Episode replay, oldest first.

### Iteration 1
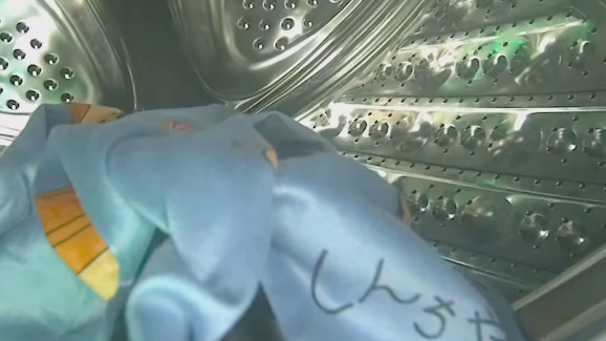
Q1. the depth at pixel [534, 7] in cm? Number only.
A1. 27.5


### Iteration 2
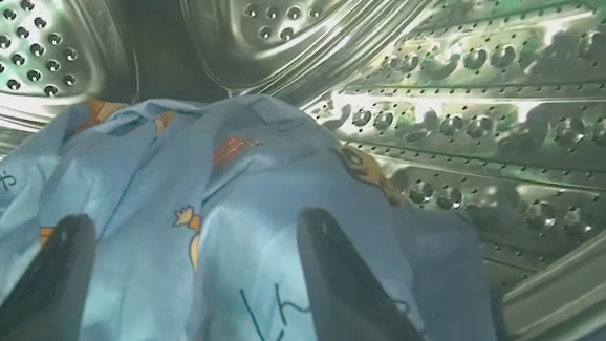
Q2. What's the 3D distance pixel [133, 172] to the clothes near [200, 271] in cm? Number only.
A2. 4.3

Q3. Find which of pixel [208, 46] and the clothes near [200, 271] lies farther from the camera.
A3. pixel [208, 46]


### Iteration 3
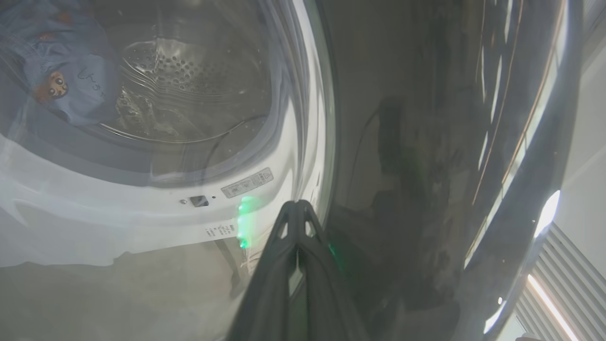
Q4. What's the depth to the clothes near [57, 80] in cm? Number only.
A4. 22.9

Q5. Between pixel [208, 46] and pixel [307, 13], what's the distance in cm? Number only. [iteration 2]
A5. 7.0

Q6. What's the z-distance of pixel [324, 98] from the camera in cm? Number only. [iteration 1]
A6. 35.6

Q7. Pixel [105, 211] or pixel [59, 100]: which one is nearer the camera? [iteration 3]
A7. pixel [59, 100]

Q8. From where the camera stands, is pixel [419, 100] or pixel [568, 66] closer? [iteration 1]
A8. pixel [568, 66]

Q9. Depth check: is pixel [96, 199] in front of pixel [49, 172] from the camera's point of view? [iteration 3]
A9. no

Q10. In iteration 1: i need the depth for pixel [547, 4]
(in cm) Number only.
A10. 27.0

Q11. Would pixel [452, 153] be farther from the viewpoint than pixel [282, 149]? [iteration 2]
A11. yes

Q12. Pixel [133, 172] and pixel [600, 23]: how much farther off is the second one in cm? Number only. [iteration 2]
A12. 10.6

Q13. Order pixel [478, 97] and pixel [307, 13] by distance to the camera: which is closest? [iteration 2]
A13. pixel [478, 97]

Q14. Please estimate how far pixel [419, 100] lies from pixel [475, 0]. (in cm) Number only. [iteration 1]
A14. 6.3

